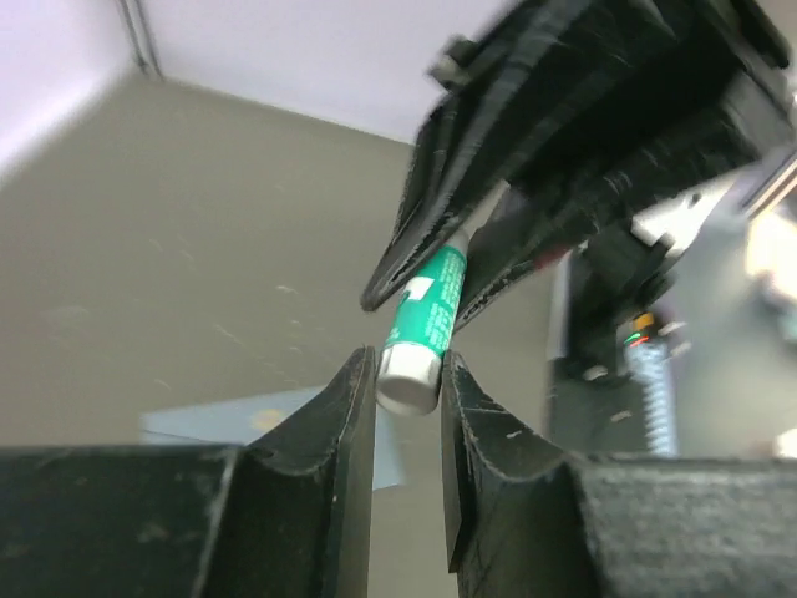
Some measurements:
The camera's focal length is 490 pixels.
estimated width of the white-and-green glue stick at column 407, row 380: 1.8 centimeters.
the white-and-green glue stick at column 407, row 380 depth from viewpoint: 13.0 centimeters.
